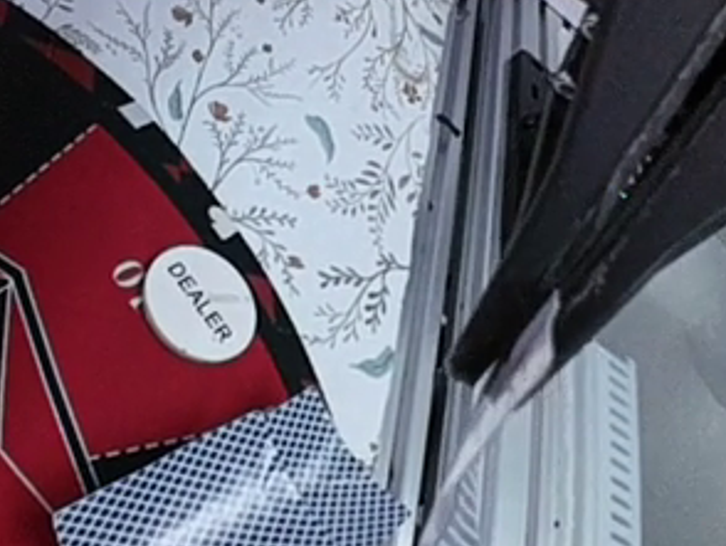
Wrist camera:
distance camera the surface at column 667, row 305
56.0 cm.

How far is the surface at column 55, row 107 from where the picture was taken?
31.2 cm.

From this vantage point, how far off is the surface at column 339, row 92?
43.6 cm.

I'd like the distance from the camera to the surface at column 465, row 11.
60.6 cm.

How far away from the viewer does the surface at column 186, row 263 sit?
31.4 cm.

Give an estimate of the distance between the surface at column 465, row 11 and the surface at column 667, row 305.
26.2 cm.

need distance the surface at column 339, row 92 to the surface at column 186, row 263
16.1 cm.

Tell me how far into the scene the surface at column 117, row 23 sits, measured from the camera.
35.7 cm.

